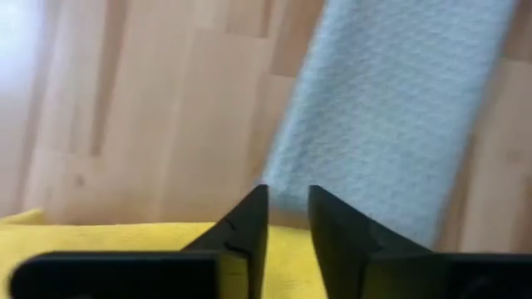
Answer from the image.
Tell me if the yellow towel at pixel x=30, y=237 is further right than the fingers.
nope
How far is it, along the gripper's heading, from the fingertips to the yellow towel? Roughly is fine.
~12 millimetres
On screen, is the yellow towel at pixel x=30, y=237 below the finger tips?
yep
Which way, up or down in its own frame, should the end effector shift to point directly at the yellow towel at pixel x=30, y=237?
down
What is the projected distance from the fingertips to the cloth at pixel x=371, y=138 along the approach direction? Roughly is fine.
~46 millimetres
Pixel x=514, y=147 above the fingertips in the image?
yep
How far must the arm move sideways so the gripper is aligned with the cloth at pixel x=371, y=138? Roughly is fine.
right: 47 millimetres
